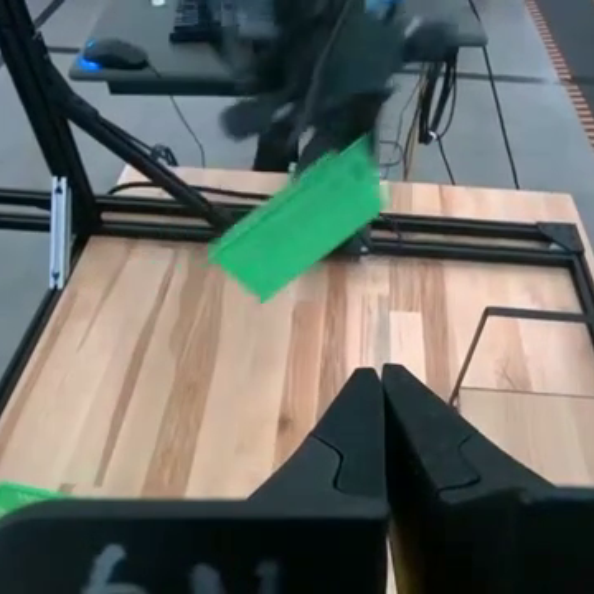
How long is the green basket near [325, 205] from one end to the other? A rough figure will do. ~136 mm.
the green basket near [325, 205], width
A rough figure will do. ~61 mm.
